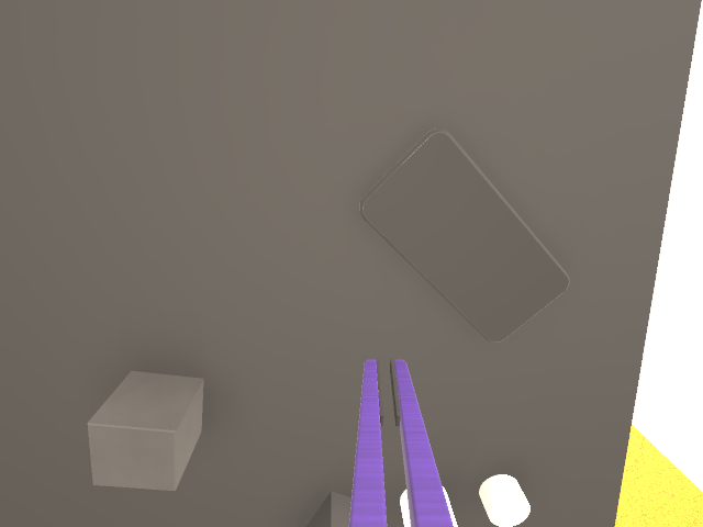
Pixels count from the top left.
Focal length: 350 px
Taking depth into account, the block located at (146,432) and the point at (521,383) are 25.7 cm apart.
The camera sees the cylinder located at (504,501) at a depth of 28.0 cm.
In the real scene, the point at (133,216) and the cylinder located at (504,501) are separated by 34.0 cm, point to point.
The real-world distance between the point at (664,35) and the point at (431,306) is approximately 19.9 cm.
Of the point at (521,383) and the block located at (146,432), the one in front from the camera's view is the block located at (146,432).
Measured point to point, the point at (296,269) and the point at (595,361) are 23.4 cm apart.
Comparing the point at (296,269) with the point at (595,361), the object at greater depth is the point at (595,361).
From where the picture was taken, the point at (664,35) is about 19.3 cm away.
